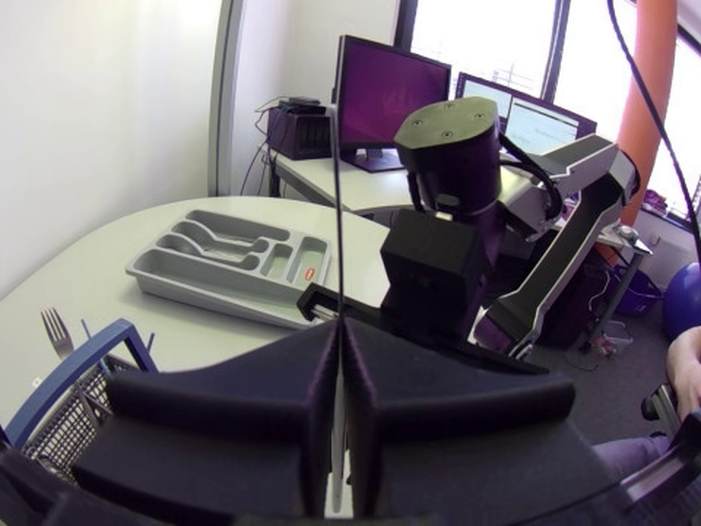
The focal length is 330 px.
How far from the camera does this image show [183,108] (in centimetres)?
96.0

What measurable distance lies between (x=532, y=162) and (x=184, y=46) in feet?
3.70

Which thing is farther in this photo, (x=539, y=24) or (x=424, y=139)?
(x=539, y=24)

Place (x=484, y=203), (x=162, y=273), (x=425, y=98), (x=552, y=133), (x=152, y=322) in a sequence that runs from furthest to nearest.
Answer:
1. (x=552, y=133)
2. (x=425, y=98)
3. (x=162, y=273)
4. (x=152, y=322)
5. (x=484, y=203)

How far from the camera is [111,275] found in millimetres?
559

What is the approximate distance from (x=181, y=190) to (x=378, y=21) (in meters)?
1.62

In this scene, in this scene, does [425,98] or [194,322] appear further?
[425,98]

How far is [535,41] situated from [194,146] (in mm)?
2456

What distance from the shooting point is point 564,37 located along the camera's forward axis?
5.565 ft

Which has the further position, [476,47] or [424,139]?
[476,47]

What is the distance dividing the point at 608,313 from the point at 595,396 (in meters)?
0.49

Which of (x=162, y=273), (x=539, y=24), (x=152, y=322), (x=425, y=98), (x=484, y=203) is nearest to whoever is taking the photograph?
(x=484, y=203)

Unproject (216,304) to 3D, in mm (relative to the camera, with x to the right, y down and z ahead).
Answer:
(-225, 73, 527)

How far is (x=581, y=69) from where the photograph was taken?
1.78 metres

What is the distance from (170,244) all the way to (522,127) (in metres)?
1.75

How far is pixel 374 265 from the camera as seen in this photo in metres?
0.76

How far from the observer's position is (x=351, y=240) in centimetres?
84.5

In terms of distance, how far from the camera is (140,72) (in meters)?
0.69

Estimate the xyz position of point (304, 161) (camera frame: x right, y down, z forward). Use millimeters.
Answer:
(-197, -434, 1364)

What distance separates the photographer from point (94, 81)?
1.753ft

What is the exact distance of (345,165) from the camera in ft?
4.62

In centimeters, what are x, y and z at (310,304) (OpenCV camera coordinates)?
(-2.7, 2.8, 21.8)

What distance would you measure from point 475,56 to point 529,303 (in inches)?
92.15
